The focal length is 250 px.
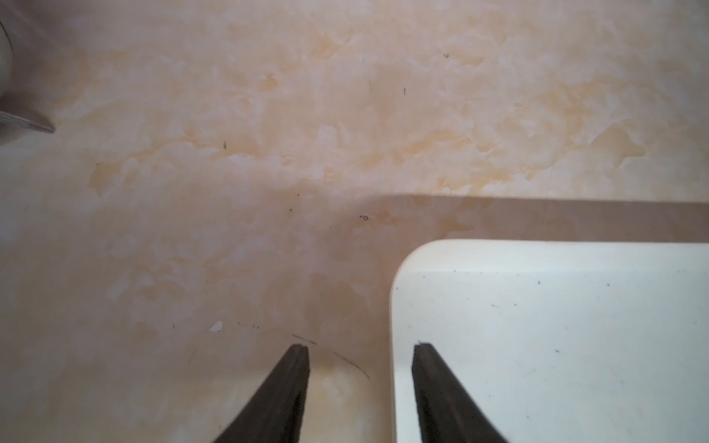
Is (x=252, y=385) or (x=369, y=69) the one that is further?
(x=369, y=69)

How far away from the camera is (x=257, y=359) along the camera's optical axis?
5.19 inches

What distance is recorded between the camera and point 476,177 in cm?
17.1

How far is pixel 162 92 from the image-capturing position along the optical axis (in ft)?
0.548

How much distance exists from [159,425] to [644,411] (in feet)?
0.850

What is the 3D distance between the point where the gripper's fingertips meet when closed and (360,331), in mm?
44

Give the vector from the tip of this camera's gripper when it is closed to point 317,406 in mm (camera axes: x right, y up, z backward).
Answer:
(-21, -40, -32)

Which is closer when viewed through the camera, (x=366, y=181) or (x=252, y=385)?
(x=252, y=385)

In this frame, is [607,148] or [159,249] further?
[607,148]

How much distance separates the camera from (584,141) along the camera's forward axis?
18.5 centimetres

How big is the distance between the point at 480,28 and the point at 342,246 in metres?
0.204

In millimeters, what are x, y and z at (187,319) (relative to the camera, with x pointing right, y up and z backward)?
(-92, -51, -134)

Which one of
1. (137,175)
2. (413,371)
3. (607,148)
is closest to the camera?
(413,371)

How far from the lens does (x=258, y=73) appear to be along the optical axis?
0.177 meters

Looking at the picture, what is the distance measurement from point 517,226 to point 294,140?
157mm

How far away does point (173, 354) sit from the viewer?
130mm

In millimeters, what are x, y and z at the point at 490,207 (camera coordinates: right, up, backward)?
(89, 7, -165)

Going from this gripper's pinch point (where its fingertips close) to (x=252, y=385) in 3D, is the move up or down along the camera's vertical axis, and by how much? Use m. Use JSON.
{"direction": "down", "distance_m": 0.031}

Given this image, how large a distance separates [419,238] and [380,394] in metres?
0.083

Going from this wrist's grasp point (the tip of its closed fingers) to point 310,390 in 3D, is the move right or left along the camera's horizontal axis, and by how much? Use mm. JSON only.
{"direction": "left", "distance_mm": 24}

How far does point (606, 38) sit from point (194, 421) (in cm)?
39.4

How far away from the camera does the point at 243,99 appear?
171 millimetres

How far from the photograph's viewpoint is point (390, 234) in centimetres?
15.5

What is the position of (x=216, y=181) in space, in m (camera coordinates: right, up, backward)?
(-0.087, 0.022, -0.155)

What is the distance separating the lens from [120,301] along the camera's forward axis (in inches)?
5.27

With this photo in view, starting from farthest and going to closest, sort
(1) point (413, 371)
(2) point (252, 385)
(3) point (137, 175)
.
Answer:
(3) point (137, 175) → (2) point (252, 385) → (1) point (413, 371)

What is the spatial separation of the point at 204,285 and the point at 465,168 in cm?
17.7
